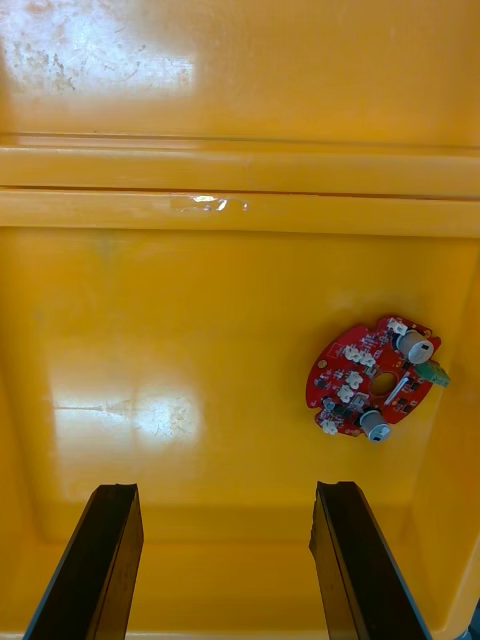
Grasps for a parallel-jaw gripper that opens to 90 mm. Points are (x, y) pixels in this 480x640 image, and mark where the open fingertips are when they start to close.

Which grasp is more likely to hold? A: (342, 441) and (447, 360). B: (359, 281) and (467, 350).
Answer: A

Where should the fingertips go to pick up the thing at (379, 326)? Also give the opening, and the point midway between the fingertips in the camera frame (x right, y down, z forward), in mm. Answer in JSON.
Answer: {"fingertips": [[325, 327], [434, 387]], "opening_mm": 90, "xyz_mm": [98, 31, 253]}

